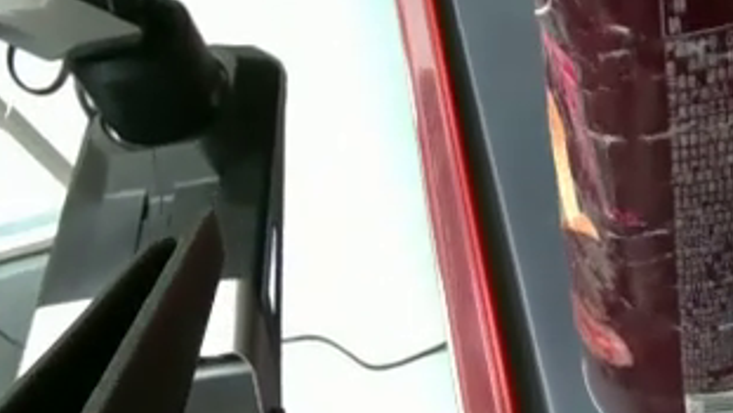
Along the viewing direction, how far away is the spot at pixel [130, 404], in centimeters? 10.4 cm.
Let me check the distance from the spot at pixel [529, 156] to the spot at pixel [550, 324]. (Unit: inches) I get 3.0 in.
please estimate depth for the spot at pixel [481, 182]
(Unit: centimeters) That's 31.9 cm.
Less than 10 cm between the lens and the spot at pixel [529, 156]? no
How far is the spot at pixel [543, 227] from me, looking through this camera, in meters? Its depth is about 0.289 m.
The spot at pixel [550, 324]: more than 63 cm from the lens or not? no
